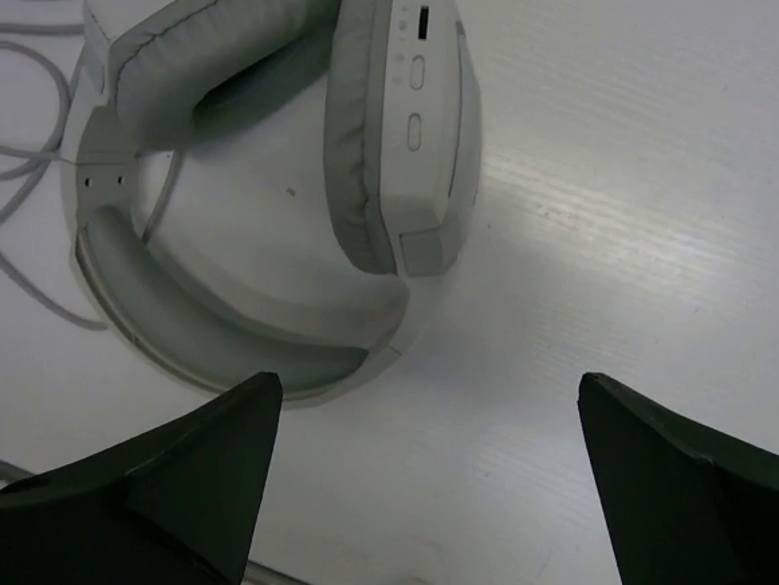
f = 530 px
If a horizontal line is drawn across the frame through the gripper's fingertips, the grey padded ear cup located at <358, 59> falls above it.
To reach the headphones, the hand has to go left.
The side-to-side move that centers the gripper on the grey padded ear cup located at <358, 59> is 2.4cm to the left.
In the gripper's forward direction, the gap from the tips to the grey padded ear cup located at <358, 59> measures 9.9cm.
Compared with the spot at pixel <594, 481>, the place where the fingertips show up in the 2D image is higher.
